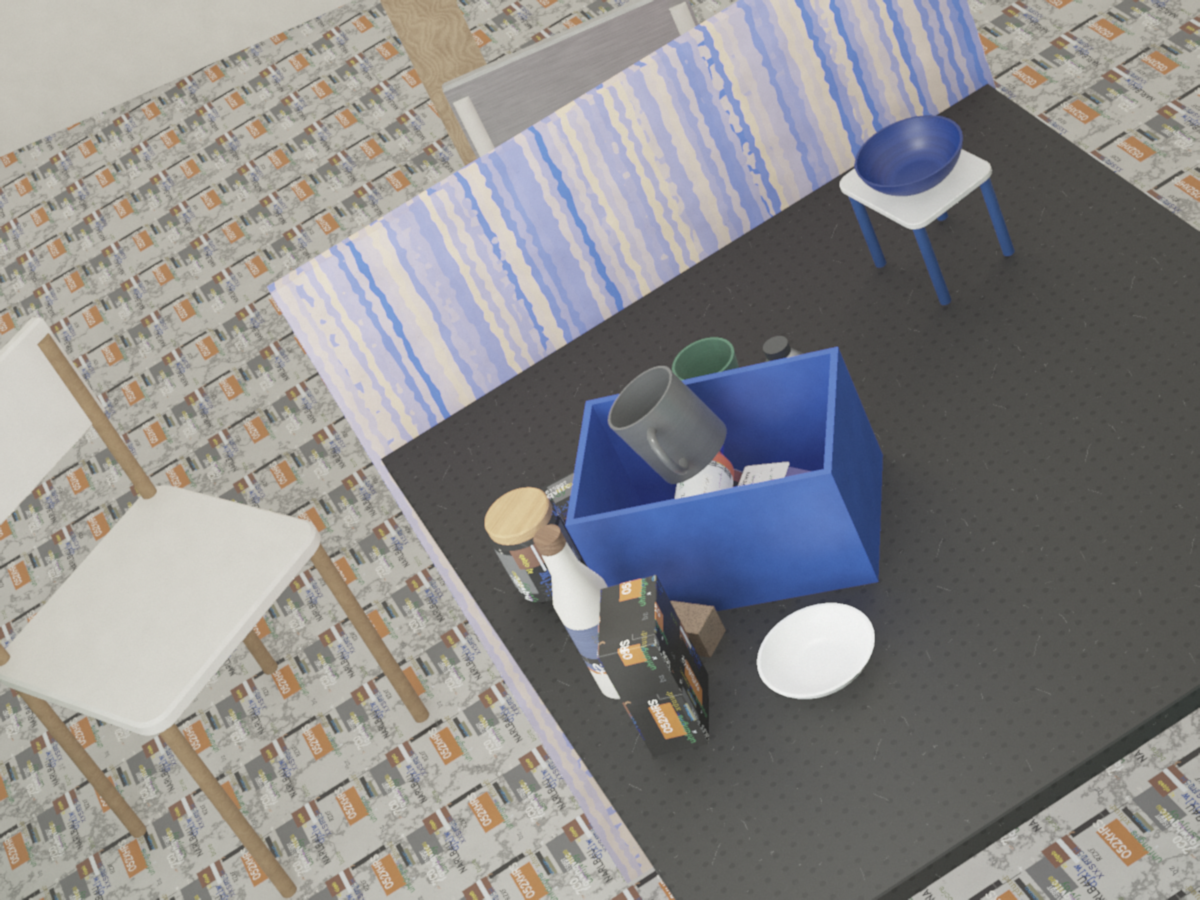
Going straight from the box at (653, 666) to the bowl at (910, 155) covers 0.80 m.
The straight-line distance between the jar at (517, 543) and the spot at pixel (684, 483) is 0.21 m.
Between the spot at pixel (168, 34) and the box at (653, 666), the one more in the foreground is the box at (653, 666).
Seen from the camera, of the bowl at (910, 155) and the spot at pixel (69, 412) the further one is the spot at pixel (69, 412).
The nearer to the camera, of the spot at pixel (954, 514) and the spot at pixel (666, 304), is the spot at pixel (954, 514).
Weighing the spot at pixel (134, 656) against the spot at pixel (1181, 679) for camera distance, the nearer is the spot at pixel (1181, 679).
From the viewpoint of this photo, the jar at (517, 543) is 2.73 m away.
